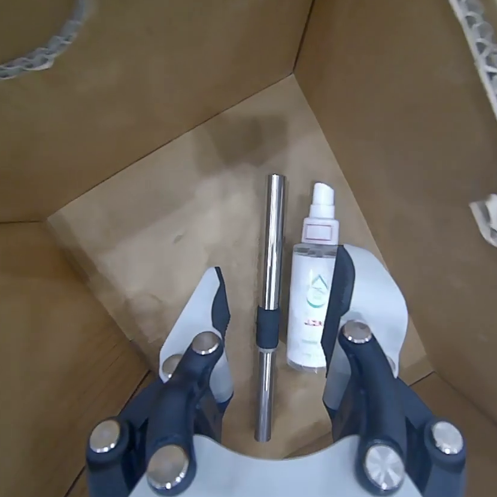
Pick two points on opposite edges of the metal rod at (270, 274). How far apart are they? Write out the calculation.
Actual size ≈ 22.2 cm
Edges: (262, 442), (275, 174)
Apparent size = √((275 − 262)² + (442 − 174)²) = 268 px
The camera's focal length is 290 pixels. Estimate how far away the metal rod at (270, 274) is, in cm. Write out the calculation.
Depth = focal length × actual size / apparent size = 290 × 22.2 / 268 = 24.0 cm
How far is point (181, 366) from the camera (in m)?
0.080
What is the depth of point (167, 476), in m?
0.057
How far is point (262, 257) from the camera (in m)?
0.238
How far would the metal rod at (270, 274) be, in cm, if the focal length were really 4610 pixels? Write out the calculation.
Depth = focal length × actual size / apparent size = 4610 × 22.2 / 268 = 381.9 cm
